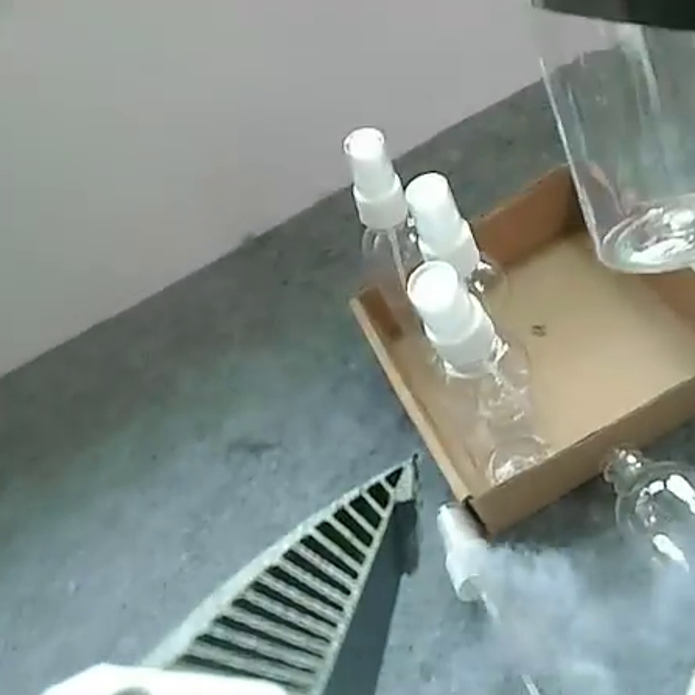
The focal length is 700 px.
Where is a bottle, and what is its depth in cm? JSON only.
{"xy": [670, 512], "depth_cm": 30.5}
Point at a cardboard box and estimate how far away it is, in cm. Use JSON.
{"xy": [632, 353], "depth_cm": 35.5}
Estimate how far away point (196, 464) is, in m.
0.41
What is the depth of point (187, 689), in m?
0.08
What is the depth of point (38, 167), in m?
0.45
